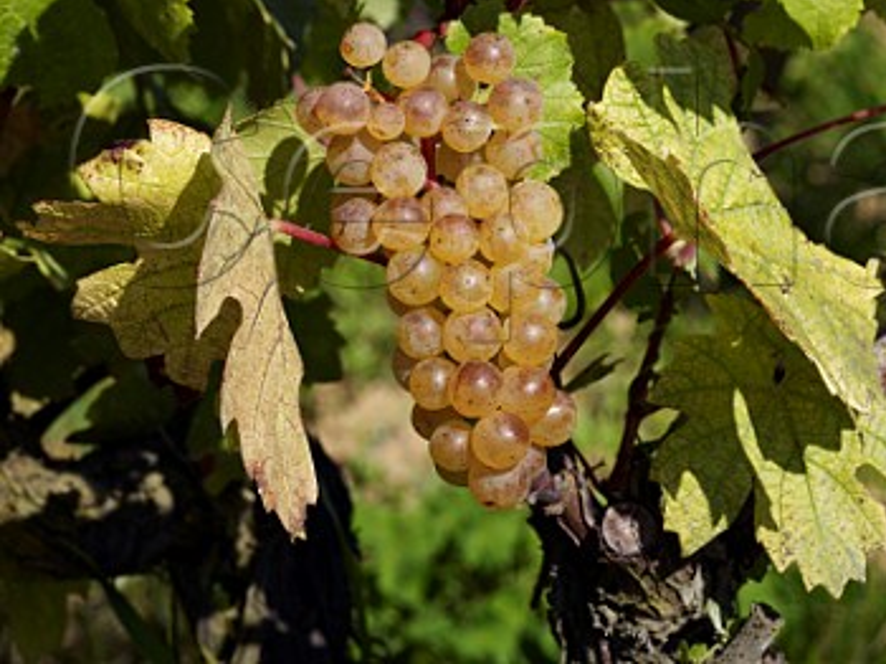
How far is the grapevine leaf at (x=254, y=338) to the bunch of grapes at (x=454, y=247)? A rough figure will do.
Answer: Around 68 mm.
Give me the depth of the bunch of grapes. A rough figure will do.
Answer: Around 761 mm.
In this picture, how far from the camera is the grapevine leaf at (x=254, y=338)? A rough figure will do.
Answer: Around 724 mm.
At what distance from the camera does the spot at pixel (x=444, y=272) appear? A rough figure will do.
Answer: Around 768 mm.
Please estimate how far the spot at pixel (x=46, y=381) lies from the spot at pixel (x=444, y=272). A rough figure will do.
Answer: Around 356 mm.
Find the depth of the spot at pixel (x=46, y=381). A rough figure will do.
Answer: Around 1073 mm.
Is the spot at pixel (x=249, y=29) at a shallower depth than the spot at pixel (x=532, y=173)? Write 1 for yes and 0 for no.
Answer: 0
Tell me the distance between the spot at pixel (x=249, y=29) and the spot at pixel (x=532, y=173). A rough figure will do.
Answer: Around 272 mm.
